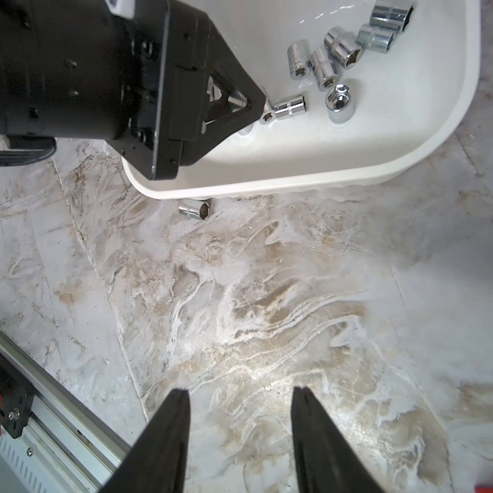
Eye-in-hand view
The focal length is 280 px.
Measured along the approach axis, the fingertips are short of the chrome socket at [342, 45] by 7.6in.
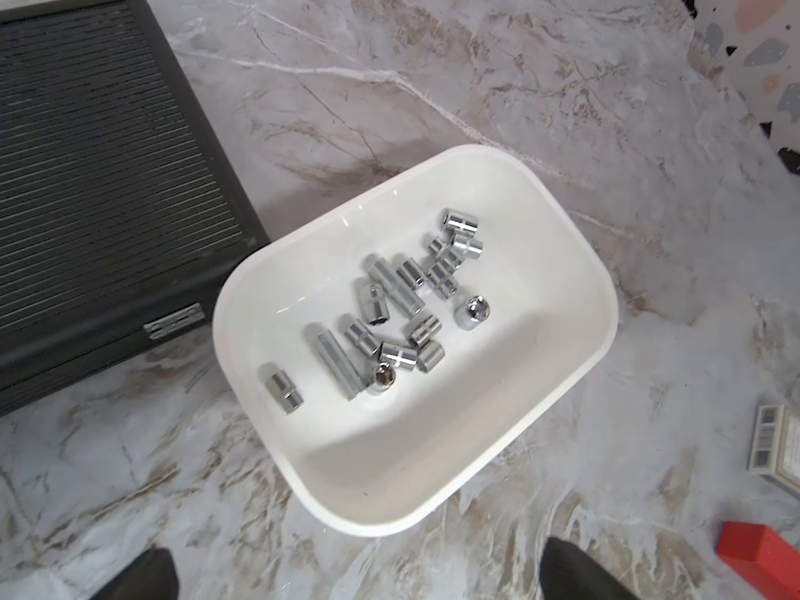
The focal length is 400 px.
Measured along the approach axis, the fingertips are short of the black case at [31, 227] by 5.9in.
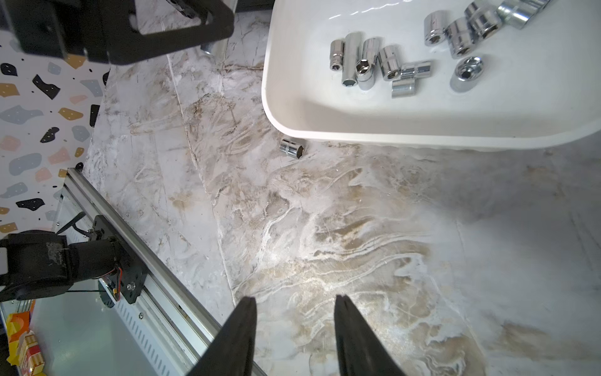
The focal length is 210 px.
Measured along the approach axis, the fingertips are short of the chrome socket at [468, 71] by 5.4in.
